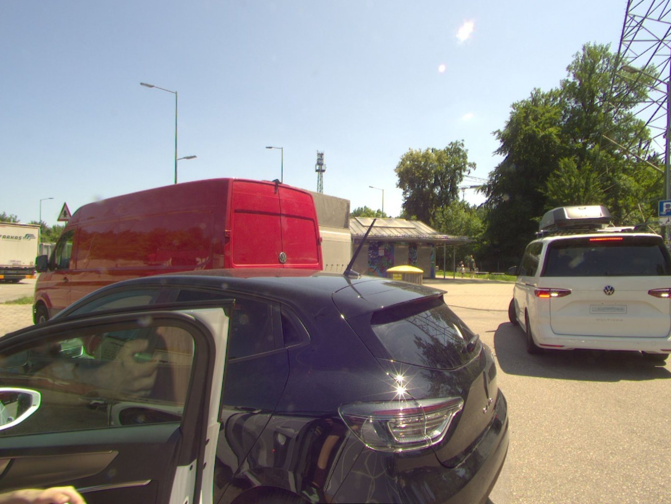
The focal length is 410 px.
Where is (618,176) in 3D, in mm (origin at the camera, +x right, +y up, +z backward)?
(34298, 8777, -48670)

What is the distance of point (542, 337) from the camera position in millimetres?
5733

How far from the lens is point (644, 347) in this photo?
17.0 ft

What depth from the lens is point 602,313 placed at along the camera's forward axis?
5485mm

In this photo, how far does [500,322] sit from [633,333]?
4.74 metres

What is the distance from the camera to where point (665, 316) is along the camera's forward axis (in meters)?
5.27

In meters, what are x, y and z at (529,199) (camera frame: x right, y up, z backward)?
(24.69, 6.42, -51.42)

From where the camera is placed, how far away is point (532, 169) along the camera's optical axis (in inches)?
2023

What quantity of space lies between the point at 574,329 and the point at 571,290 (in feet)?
1.75

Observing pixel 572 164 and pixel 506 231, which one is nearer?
pixel 572 164

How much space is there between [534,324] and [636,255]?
1.62 metres

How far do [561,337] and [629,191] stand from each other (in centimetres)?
5221

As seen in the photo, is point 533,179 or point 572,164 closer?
point 572,164

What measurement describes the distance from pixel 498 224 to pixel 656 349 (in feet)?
163

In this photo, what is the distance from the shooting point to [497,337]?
8003 millimetres

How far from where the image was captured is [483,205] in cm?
5487

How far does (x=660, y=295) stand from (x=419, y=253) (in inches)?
983

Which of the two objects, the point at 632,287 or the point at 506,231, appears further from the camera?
the point at 506,231

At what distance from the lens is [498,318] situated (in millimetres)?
10745

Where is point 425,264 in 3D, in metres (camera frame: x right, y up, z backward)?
(6.62, -0.87, -30.16)

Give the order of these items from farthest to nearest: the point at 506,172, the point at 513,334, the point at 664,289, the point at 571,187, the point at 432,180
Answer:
the point at 432,180 → the point at 506,172 → the point at 571,187 → the point at 513,334 → the point at 664,289

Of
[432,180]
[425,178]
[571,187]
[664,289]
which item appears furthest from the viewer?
[432,180]

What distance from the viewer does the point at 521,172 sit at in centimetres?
5041
